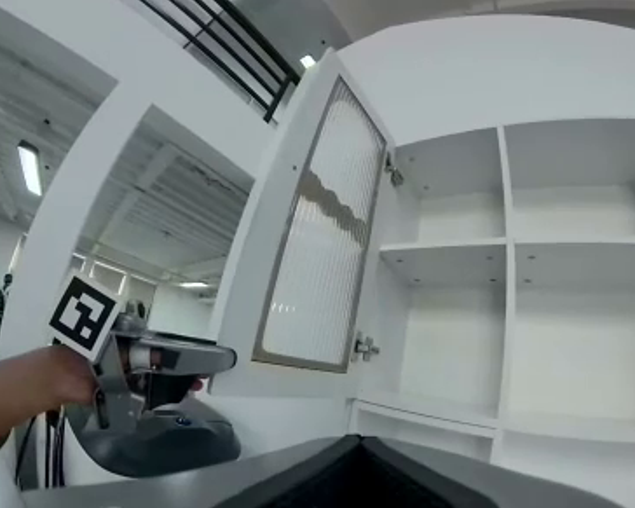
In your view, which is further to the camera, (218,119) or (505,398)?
(218,119)

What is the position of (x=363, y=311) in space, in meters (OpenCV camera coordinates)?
(0.090, 0.112, 0.502)

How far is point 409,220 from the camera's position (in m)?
0.732

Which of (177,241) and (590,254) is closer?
(590,254)

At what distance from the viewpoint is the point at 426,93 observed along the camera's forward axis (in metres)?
1.051

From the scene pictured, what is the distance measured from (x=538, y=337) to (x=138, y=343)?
0.713 m

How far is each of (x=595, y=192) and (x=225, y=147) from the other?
5.795 ft

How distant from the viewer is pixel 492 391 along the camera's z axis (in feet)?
1.515

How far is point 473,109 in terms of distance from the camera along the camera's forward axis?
859mm

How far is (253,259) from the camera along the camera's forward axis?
0.335 m

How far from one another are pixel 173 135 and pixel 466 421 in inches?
73.51

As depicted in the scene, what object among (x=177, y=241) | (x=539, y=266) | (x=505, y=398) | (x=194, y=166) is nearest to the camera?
(x=505, y=398)

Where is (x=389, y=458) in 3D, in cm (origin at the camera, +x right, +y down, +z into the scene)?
(2.4, 7.1, 7.1)

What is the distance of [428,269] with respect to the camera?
1.902 feet

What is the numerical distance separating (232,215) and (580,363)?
2.718m

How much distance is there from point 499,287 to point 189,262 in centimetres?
462.7

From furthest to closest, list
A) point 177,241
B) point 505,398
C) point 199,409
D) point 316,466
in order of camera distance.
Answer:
point 177,241 > point 199,409 > point 505,398 > point 316,466

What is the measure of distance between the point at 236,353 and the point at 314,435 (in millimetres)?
593

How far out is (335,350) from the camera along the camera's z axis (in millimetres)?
427

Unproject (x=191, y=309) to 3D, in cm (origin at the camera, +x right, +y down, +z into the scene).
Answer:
(-302.6, 121.8, 600.4)

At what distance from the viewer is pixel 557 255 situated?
0.366 metres

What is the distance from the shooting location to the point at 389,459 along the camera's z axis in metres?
0.070
